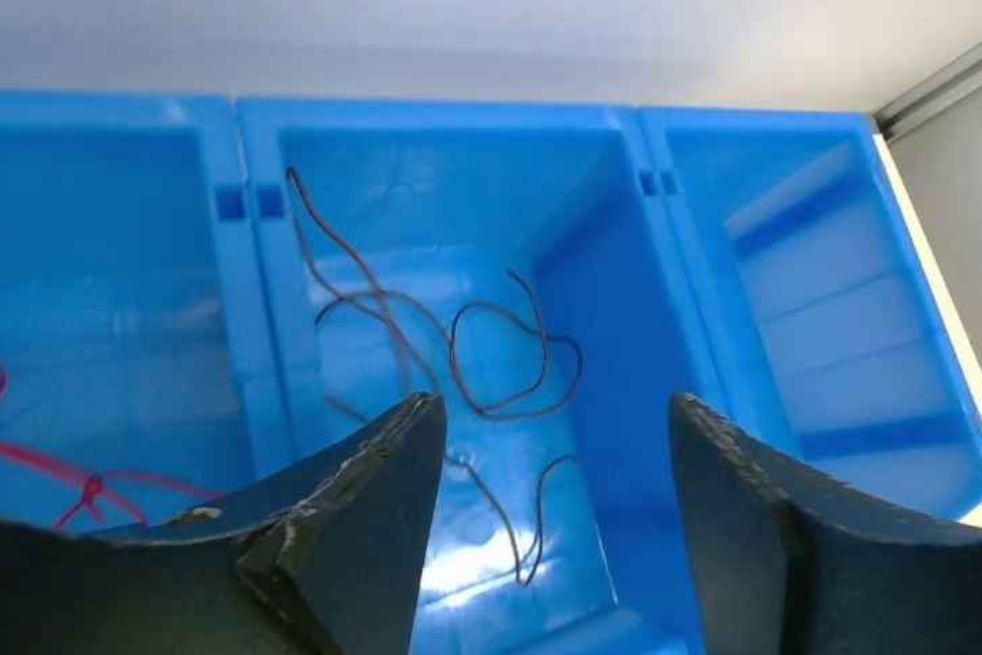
1. How far sideways must you move the gripper to be aligned with the blue bin at (122,317)? Tell me briefly.
For the blue bin at (122,317): 7.4 inches to the left.
2. How far forward, along the gripper's axis, is the blue bin at (122,317) from the tips of the jaws? Tell me briefly.
Around 3.3 inches to go.
